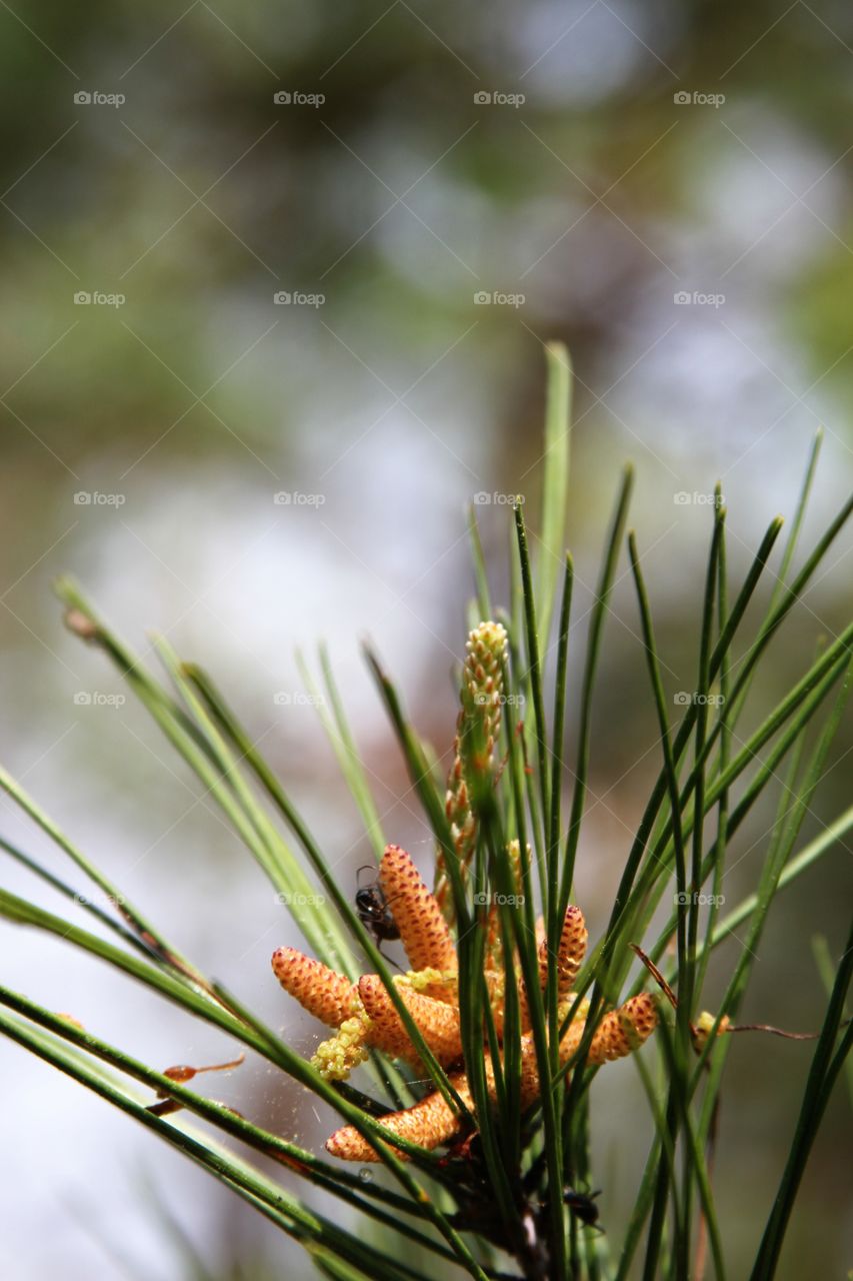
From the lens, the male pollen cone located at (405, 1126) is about 152 mm away.
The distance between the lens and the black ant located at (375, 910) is 181 mm.
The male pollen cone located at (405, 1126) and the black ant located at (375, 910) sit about 35 mm from each other.
